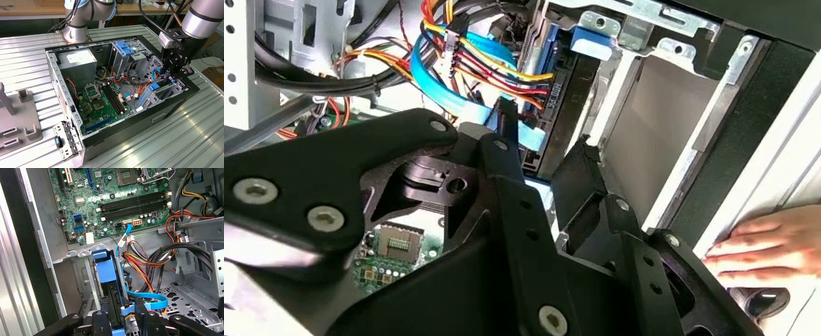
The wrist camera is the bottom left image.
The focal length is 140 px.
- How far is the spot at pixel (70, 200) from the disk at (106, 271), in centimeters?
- Roughly 21.0 centimeters in a straight line.
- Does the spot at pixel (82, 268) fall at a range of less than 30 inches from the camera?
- yes
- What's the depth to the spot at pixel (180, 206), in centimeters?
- 32.4 centimeters from the camera.
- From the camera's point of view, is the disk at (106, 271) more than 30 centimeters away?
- no
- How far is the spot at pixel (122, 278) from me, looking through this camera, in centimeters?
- Roughly 19.0 centimeters.
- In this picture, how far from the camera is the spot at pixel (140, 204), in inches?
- 12.2 inches.
